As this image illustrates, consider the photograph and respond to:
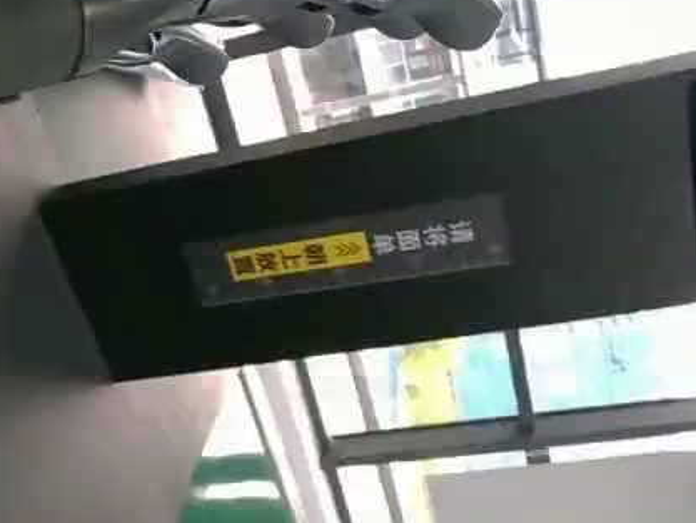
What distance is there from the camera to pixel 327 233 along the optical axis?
461mm

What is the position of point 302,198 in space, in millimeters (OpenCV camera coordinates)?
(-29, -41, 453)

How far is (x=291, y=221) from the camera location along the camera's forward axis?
462 mm

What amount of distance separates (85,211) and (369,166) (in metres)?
0.199

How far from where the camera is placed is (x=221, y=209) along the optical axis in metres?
0.464

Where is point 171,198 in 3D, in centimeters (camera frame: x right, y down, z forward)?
(-11.8, -4.2, 46.6)

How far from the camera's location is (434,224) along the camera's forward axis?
1.475 feet

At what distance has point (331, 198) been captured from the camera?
0.451 metres

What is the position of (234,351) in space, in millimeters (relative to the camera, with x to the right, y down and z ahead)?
(-82, 64, 513)

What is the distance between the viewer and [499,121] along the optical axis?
0.416 metres

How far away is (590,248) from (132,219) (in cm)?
29.6

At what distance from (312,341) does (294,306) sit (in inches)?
1.15

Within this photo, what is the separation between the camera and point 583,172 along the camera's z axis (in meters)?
0.424

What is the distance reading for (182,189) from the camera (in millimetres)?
462

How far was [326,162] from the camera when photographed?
17.35 inches
